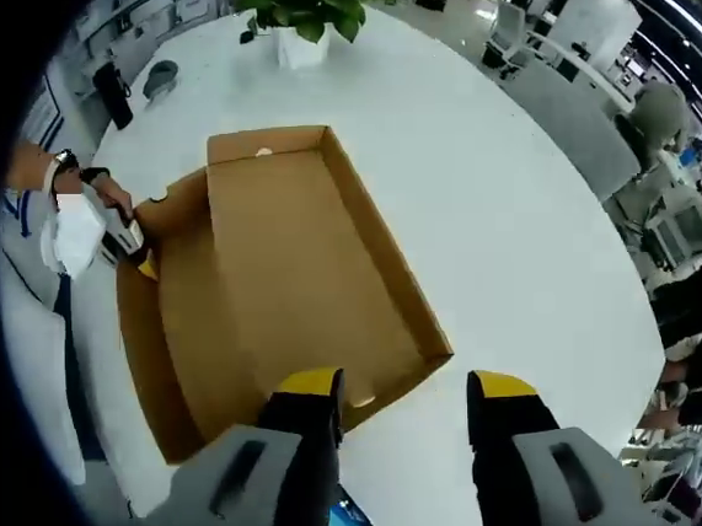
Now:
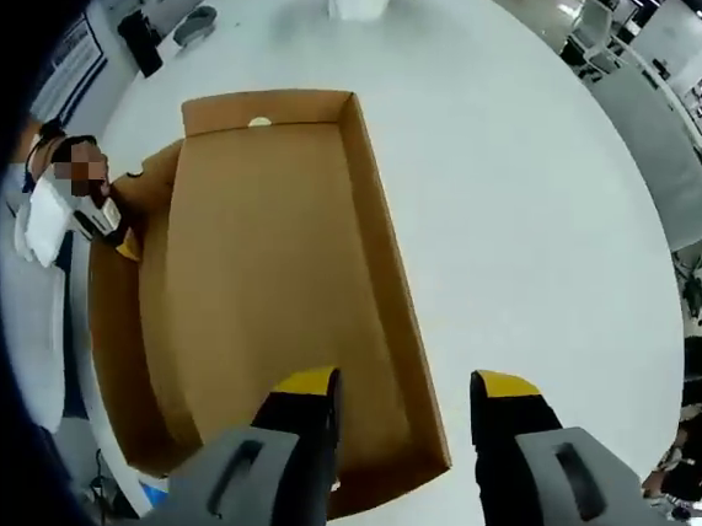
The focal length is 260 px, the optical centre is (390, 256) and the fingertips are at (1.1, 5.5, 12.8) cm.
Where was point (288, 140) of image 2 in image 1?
[287, 165]
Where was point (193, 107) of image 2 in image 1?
[215, 141]
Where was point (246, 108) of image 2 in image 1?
[253, 141]
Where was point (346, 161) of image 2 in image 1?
[332, 179]
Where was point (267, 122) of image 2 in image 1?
[269, 151]
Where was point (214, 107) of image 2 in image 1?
[230, 141]
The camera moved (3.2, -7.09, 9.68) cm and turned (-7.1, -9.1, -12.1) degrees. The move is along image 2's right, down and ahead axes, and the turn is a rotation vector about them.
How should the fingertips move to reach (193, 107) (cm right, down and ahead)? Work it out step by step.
Same point in image 1: (215, 141)
Lens distortion: too large to triangulate
Depth by eye ≈ 14.7 cm
Right of the camera ≈ -17.1 cm
Down from the camera ≈ -12.9 cm
Offset = (right, down, depth) − fingertips = (-17.1, -12.9, 14.7) − (1.1, 5.5, 12.8) = (-18.2, -18.4, 1.9) cm
Between the fingers? no
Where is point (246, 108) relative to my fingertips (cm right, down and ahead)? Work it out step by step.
Same point in image 1: (253, 141)
Lens distortion: too large to triangulate
Depth by eye ≈ 17.6 cm
Right of the camera ≈ -12.8 cm
Down from the camera ≈ -13.0 cm
Offset = (right, down, depth) − fingertips = (-12.8, -13.0, 17.6) − (1.1, 5.5, 12.8) = (-13.9, -18.5, 4.8) cm
Between the fingers? no
